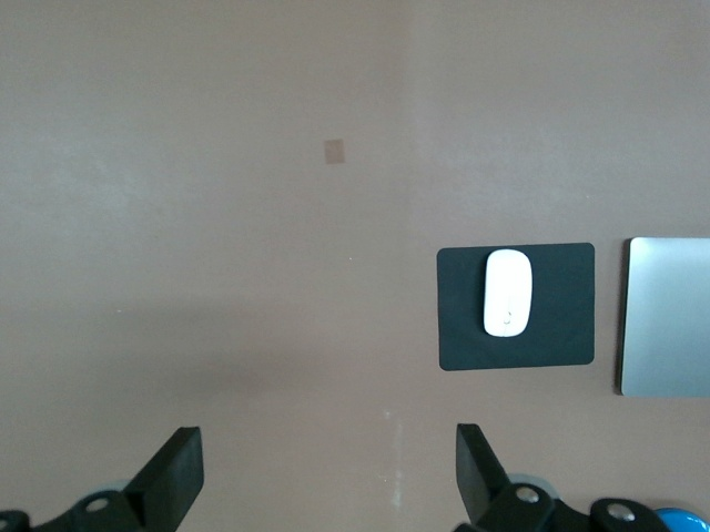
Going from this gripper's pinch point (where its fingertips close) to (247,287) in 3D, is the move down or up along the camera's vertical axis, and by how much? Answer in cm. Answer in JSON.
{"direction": "up", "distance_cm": 4.1}

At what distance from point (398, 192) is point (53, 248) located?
44.8 centimetres

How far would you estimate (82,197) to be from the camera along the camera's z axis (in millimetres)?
541

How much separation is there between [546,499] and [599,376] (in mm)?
554

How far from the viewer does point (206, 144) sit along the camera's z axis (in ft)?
1.76

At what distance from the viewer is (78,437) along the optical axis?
56.8 centimetres

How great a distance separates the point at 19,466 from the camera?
1.867 ft

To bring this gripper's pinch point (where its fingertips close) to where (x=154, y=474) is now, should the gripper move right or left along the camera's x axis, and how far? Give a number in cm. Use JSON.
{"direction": "left", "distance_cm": 4.6}

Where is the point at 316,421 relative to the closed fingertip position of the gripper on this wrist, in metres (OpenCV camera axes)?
(-0.045, 0.138, 0.405)

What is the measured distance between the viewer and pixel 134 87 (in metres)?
0.53

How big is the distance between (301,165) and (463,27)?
262 millimetres

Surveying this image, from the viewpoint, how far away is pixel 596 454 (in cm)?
58.0

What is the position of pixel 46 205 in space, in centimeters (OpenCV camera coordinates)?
(-39.7, -8.3, 54.2)

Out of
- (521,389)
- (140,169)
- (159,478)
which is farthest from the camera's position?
(521,389)

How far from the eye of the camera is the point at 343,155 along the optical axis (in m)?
0.54

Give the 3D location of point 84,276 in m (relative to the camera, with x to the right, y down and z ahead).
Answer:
(-0.353, 0.007, 0.550)

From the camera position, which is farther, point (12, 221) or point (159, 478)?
point (12, 221)

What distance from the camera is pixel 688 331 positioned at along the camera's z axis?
1.840 ft

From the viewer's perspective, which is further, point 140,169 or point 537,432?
point 537,432

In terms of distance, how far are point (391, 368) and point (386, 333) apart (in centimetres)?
4.8

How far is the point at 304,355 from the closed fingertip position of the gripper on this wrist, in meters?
0.41

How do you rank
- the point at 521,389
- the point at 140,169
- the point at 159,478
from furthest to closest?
the point at 521,389, the point at 140,169, the point at 159,478

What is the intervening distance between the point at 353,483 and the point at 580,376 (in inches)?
13.30

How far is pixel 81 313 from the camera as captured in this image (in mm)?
554

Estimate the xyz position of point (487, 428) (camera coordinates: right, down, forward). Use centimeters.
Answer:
(17.3, 21.2, 57.5)

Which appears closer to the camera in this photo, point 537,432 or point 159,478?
point 159,478

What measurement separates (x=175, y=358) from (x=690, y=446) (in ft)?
2.31
